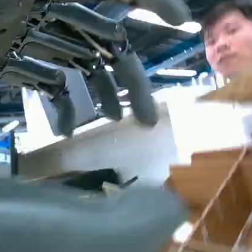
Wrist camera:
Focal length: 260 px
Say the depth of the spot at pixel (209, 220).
approximately 0.213 meters
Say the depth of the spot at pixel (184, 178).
approximately 0.294 meters
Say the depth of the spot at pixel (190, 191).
approximately 0.293 meters
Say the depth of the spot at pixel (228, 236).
approximately 0.226 meters
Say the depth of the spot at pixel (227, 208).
approximately 0.228 meters
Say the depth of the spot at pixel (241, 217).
approximately 0.238 meters
